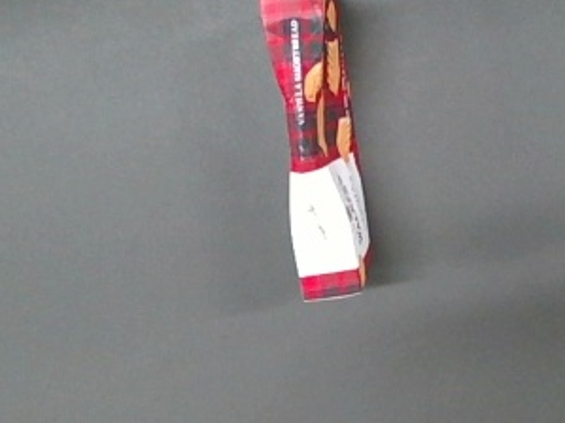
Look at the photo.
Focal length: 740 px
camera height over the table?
0.583 m.
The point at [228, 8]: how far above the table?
0.000 m.
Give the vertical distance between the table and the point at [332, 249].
0.104 m.
